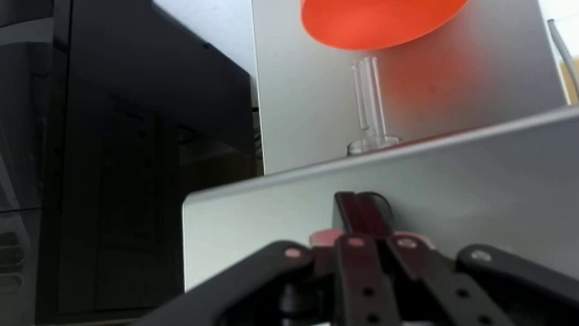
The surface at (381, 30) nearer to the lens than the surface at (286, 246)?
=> no
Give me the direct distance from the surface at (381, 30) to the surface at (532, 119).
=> 12.3 centimetres
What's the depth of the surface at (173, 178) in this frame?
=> 43.9 centimetres
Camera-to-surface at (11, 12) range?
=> 35.8 centimetres
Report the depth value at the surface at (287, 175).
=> 20.0 centimetres
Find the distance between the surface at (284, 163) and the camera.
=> 30.6 centimetres
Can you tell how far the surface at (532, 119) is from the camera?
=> 16.1 centimetres
